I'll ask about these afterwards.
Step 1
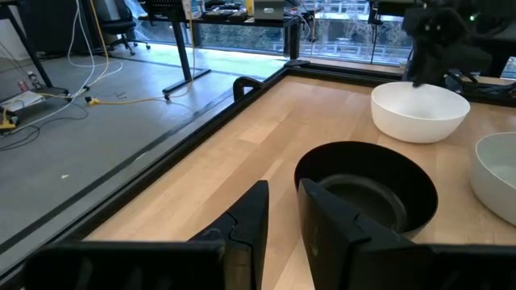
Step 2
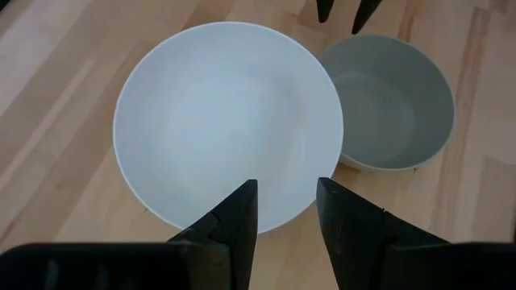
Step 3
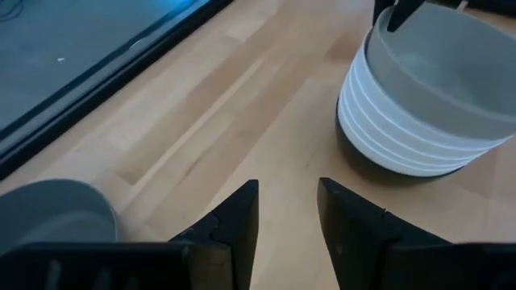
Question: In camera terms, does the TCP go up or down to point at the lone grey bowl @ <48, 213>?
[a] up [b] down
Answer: b

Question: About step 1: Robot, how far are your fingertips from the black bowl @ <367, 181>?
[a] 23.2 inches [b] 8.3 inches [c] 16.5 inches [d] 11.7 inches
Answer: d

